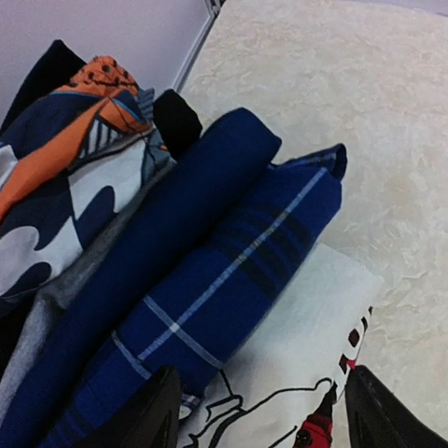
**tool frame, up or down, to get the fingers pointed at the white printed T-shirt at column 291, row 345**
Move the gripper down.

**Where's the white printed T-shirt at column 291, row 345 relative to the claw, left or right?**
My answer: right.

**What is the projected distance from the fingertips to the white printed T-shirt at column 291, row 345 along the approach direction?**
1.9 inches along the approach axis.

